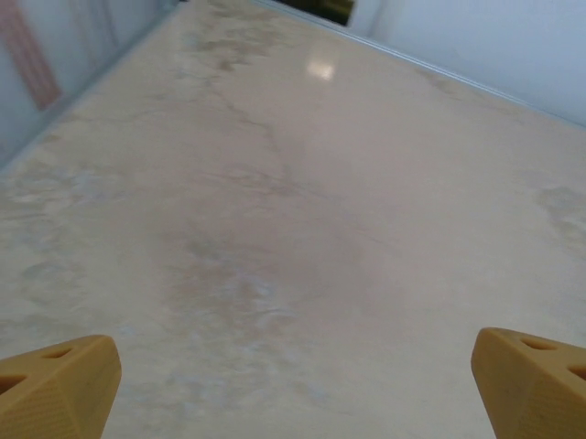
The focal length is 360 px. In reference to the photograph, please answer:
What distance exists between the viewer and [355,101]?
39.3cm

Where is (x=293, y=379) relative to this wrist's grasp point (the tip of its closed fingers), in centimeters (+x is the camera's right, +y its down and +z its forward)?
(0.2, 7.4, 14.3)

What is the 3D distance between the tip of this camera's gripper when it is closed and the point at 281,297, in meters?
0.172

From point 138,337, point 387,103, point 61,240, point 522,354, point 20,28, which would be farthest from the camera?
point 387,103

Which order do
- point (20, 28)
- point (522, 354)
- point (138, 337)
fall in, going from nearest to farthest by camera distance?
point (522, 354)
point (138, 337)
point (20, 28)

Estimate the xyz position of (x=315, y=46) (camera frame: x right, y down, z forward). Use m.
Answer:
(0.032, -0.209, 0.434)

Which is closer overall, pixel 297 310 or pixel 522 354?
pixel 522 354

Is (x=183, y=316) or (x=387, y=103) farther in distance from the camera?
(x=387, y=103)

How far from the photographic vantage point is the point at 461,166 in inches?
14.57

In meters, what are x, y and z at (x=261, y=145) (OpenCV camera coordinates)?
(-0.026, -0.067, 0.336)

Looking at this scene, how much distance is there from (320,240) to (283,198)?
50 millimetres

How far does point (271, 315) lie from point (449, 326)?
0.139 meters

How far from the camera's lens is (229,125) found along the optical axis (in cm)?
34.2

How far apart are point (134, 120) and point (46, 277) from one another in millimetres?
157

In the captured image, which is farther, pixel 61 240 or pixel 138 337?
pixel 61 240

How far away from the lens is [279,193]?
1.025 ft

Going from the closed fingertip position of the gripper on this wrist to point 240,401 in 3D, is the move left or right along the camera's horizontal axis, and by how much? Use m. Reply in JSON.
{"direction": "left", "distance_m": 0.032}

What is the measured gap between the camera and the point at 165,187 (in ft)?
0.969

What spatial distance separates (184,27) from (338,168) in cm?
25.0

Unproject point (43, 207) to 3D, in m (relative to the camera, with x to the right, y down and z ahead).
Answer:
(-0.186, -0.008, 0.268)

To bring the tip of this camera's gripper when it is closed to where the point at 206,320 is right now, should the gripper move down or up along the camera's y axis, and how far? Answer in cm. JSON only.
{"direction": "down", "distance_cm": 3.7}

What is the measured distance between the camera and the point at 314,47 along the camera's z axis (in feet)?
1.419

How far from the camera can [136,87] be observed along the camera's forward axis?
1.140ft

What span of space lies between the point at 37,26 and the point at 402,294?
1.296 ft

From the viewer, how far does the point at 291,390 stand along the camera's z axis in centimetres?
23.3

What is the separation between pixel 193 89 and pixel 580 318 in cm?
41.1

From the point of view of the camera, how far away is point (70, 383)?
2.99 inches
